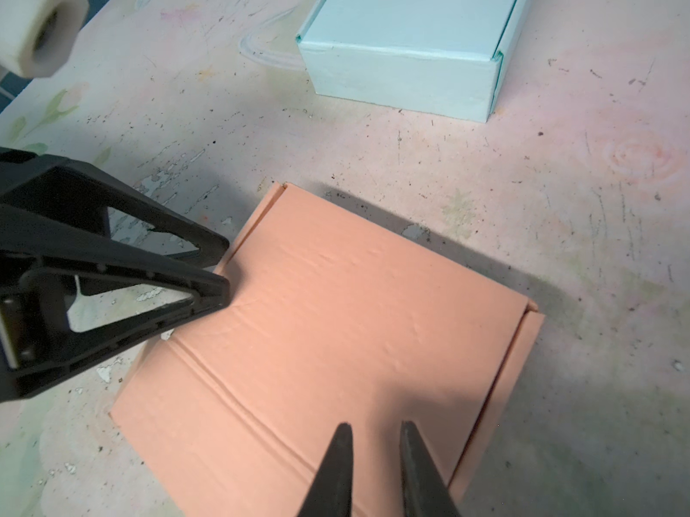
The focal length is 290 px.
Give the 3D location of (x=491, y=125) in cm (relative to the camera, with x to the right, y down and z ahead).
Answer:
(10.6, -8.9, 20.3)

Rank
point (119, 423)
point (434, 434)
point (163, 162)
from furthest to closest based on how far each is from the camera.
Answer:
1. point (163, 162)
2. point (119, 423)
3. point (434, 434)

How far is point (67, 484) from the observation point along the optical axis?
20.0 cm

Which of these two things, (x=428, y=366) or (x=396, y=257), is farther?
(x=396, y=257)

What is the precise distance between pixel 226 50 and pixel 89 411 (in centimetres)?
33.7

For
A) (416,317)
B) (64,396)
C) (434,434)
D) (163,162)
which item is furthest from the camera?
(163,162)

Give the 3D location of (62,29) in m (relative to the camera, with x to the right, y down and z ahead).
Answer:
(-0.107, -0.082, 0.127)

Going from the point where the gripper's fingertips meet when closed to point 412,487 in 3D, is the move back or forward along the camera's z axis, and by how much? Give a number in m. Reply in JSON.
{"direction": "back", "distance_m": 0.027}

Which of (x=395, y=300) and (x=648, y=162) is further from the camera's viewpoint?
(x=648, y=162)

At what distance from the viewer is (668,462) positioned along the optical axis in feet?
0.369

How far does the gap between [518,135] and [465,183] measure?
50 mm

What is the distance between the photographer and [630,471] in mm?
116

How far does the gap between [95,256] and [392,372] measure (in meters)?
0.118

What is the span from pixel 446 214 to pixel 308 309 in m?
0.108

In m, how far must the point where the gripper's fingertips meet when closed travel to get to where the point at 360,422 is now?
0.024

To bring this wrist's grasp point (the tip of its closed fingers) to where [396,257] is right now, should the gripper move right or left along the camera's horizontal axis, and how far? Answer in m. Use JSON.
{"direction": "right", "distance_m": 0.018}

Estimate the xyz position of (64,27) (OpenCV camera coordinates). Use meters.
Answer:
(-0.107, -0.083, 0.128)

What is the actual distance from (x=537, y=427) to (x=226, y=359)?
154mm

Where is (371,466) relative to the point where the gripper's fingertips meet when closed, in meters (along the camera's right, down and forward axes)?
(0.002, 0.020, 0.016)

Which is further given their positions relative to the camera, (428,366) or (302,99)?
(302,99)

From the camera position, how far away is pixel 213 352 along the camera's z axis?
0.146 meters

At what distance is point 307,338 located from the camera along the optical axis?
13.6cm

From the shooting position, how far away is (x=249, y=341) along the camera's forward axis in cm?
14.3

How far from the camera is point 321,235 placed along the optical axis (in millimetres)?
158

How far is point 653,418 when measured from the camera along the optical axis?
0.392ft

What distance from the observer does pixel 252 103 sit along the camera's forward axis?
0.291m

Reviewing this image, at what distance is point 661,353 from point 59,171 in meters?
0.301
